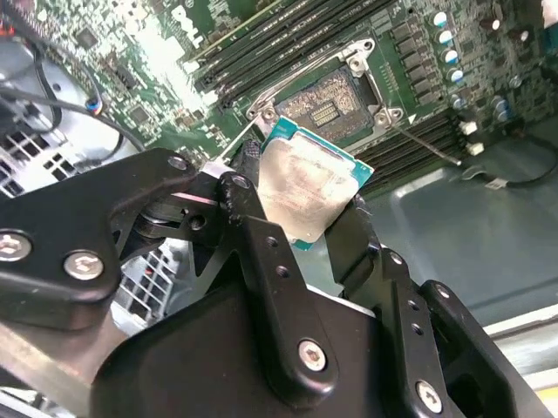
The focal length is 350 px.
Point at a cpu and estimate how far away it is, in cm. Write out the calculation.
Pixel: (306, 187)
Endpoints: (260, 161), (341, 211)
Apparent size = √((341 - 260)² + (211 - 161)²) = 95 px
Actual size ≈ 4.1 cm
Depth = focal length · actual size / apparent size = 350 · 4.1 / 95 = 15.1 cm
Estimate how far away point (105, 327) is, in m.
0.06
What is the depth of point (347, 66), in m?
0.24
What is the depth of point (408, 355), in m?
0.07
